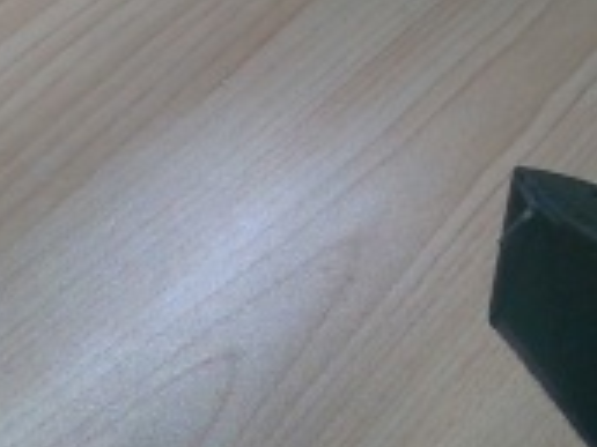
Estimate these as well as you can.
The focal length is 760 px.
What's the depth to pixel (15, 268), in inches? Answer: 6.5 inches
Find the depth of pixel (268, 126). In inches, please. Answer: 7.5 inches
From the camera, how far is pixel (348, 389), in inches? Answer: 6.4 inches
